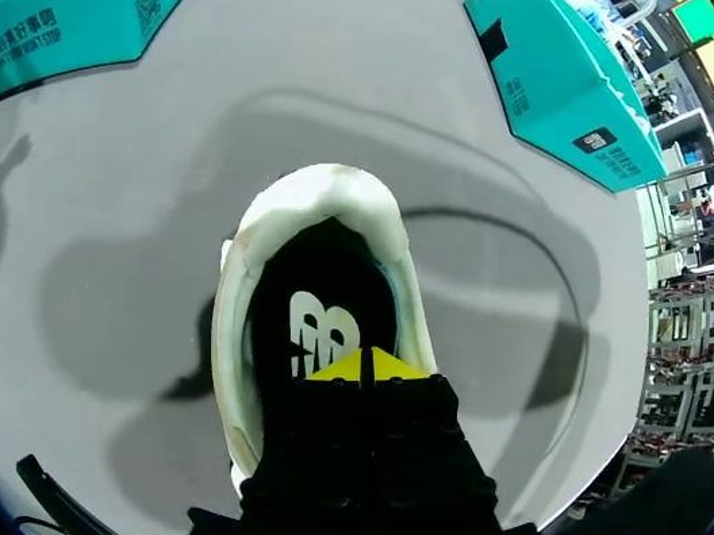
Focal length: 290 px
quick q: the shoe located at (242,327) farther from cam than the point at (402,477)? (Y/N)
Y.
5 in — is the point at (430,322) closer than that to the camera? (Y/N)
N.
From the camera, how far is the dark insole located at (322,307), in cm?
10.8 cm.
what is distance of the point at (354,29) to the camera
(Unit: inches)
8.7 in.
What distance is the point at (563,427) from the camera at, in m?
0.263 m.
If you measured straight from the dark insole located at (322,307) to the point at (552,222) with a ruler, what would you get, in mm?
305 mm.
